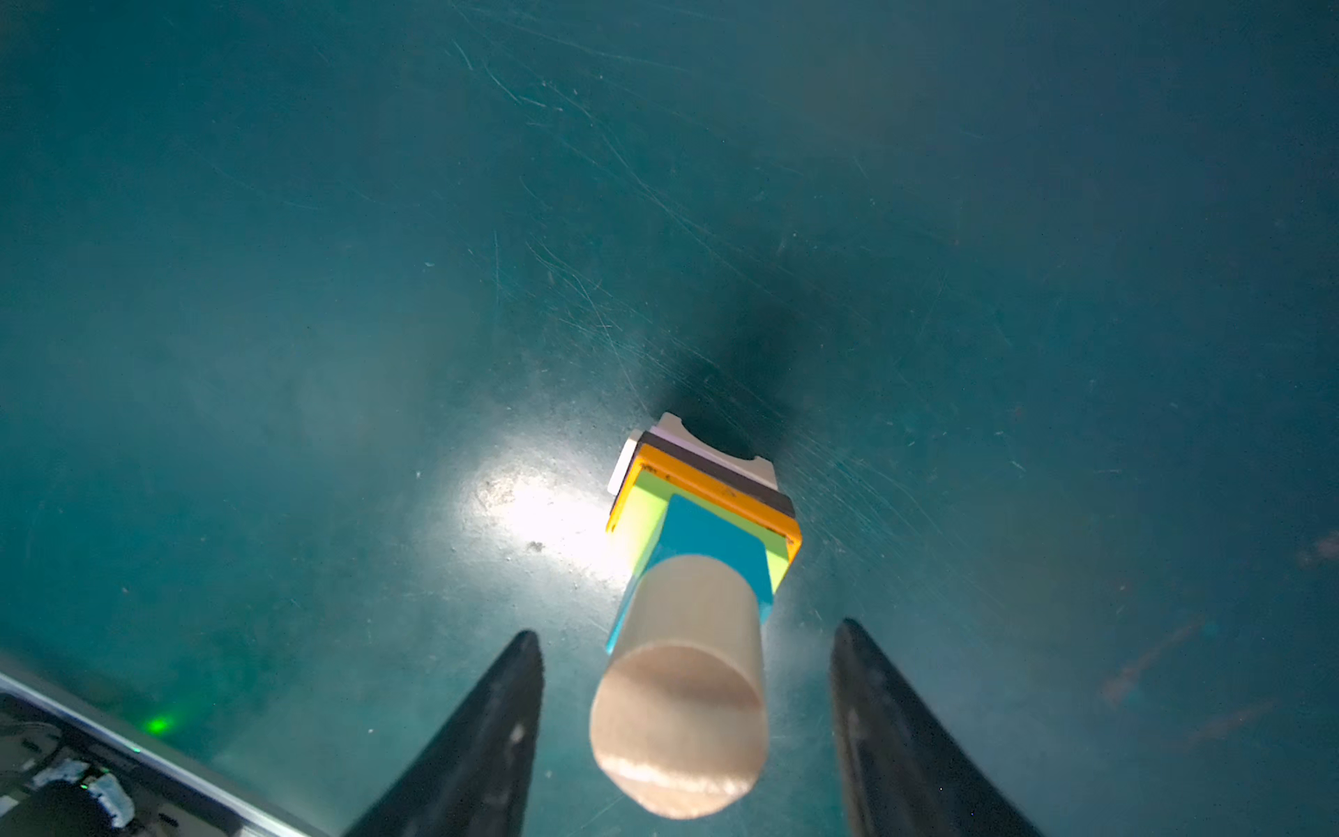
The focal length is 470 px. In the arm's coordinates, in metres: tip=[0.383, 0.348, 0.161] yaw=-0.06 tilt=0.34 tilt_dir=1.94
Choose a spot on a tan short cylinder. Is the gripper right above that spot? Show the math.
Tan short cylinder: pixel (681, 702)
Going straight down, the gripper lands at: (668, 652)
Offset right in the image ≈ 0.004 m
Offset up in the image ≈ 0.005 m, after correcting for the viewing angle (in raw pixels, the point is below the landing spot)
Image right, in the arm's axes = (cos(yaw), sin(yaw)) = (cos(-0.06), sin(-0.06)) = (0.998, -0.060)
Image up, in the arm's axes = (-sin(yaw), cos(yaw)) = (0.060, 0.998)
Move = offset right * image right + offset up * image up = 0.004 * (0.998, -0.060) + 0.005 * (0.060, 0.998) = (0.004, 0.005) m
Target = tip + move = (0.383, 0.348) + (0.004, 0.005) = (0.387, 0.353) m
Length of the move = sqrt(0.004^2 + 0.005^2) = 0.006 m
Lined up (within 0.02 m)? 0.006 < 0.02, so yes
